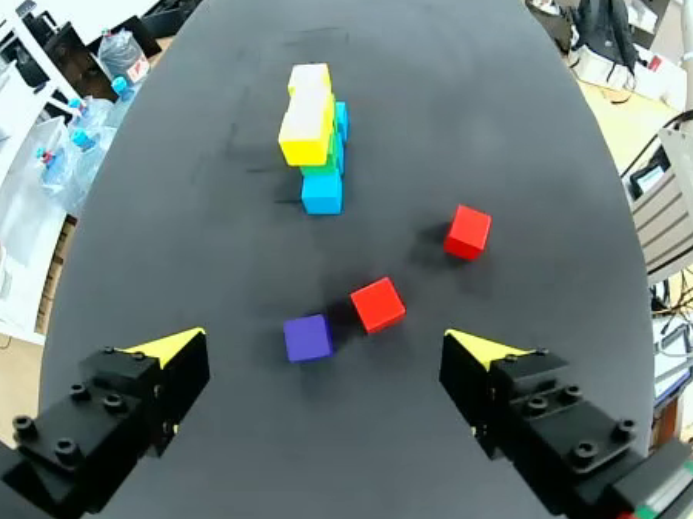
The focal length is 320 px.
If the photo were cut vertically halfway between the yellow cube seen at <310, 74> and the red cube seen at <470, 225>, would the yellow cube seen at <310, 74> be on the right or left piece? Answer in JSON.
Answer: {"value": "left"}
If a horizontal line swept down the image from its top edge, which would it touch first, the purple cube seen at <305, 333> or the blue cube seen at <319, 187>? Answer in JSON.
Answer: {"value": "the blue cube"}
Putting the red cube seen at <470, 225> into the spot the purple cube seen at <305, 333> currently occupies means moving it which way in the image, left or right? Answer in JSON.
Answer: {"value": "left"}
